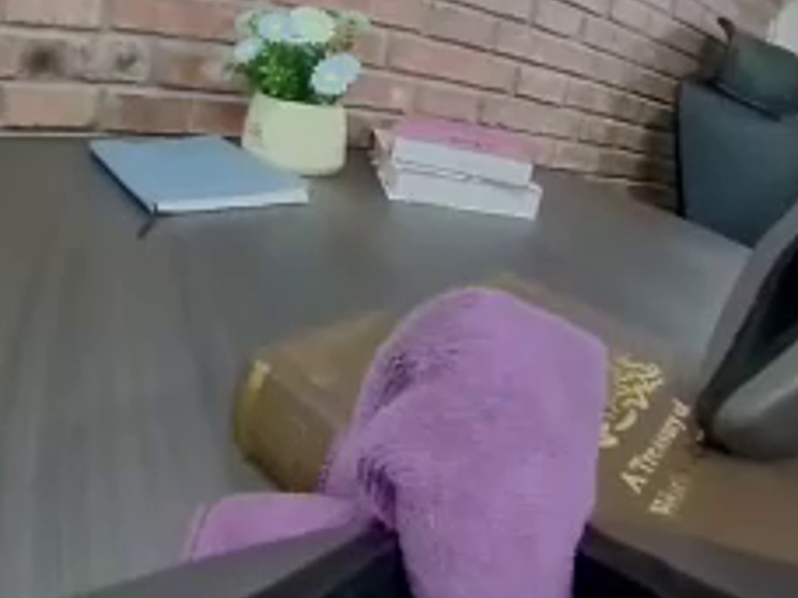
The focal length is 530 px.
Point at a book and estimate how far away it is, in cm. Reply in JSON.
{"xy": [166, 173], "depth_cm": 44.1}
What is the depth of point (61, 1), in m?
0.47
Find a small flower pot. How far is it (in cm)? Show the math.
Pixel: (299, 138)
Endpoints: (247, 129), (344, 143)
Size in pixels = sqrt((344 - 247)**2 + (143 - 129)**2) = 98 px
Actual size ~ 10.9 cm
Depth = focal length * actual size / size in pixels = 530 * 10.9 / 98 = 58.9 cm
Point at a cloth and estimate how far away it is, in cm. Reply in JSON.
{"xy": [470, 445], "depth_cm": 8.3}
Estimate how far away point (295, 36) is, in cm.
48.1
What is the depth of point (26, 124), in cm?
49.4
